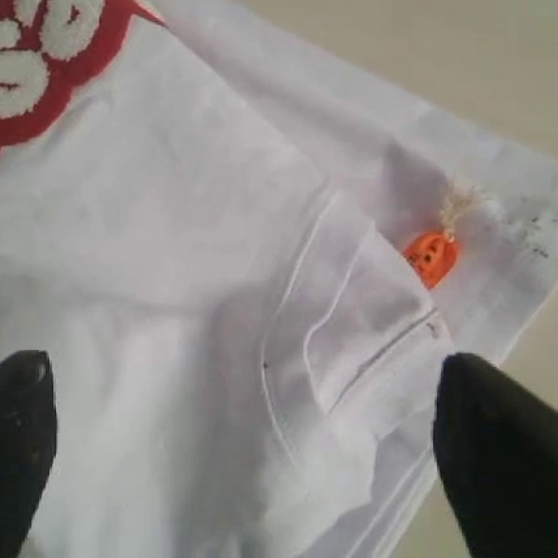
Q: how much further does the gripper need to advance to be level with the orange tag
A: 0.127 m
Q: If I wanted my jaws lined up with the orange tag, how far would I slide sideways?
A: right by 0.075 m
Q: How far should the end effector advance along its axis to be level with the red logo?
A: 0.170 m
